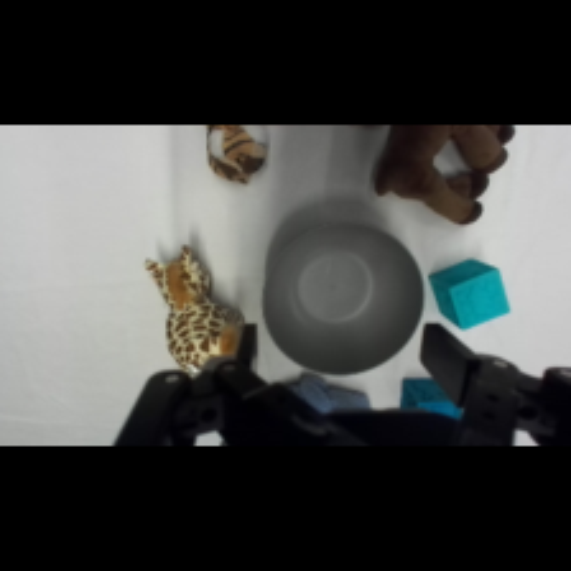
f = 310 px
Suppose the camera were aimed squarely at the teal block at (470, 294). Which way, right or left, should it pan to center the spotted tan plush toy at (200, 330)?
Left
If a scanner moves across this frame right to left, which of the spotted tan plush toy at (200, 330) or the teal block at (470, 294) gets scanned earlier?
The teal block
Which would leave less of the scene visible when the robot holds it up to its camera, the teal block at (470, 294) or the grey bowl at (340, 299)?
The grey bowl
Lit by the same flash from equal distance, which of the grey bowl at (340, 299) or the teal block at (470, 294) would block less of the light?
The teal block
